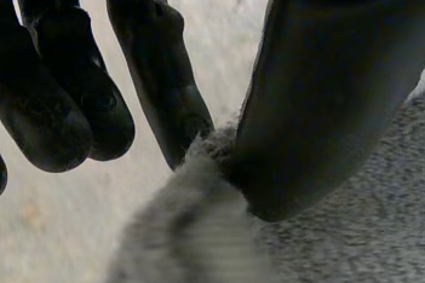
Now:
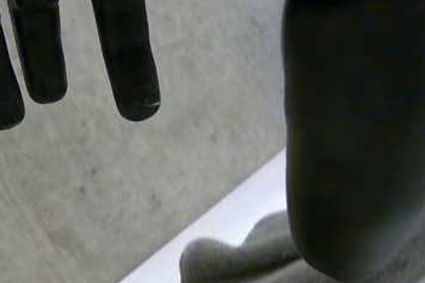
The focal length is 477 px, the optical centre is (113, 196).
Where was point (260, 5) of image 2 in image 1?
out of view
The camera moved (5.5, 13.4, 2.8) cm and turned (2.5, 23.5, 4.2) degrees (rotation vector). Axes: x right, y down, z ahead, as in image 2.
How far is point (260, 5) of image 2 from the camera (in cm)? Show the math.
Same point in image 1: out of view, so can't triangulate
Estimated depth: about 108.3 cm
